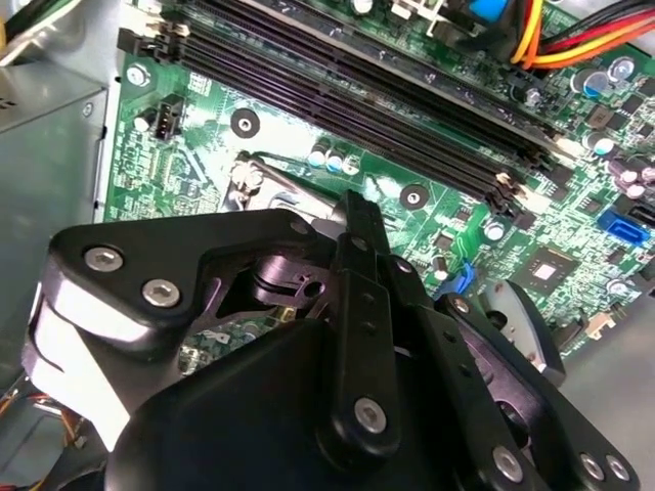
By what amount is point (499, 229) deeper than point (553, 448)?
~8.7 centimetres
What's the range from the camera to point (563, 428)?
~8.6 centimetres
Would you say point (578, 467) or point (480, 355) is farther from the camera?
Point (480, 355)
